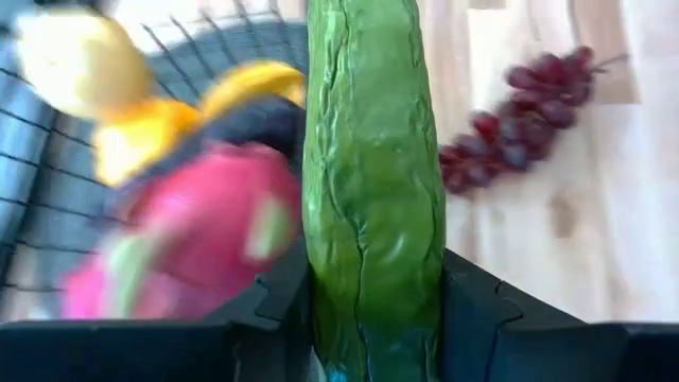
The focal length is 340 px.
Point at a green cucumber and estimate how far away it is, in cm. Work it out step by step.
Location: (371, 180)
Edge pixels: (303, 191), (441, 191)
Size in the image = 441 - 303 = 138 px
Actual size ≈ 3.2 cm
Depth = focal length * actual size / size in the image = 340 * 3.2 / 138 = 7.9 cm
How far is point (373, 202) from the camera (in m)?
0.076
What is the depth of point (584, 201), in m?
0.265
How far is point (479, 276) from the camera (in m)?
0.078
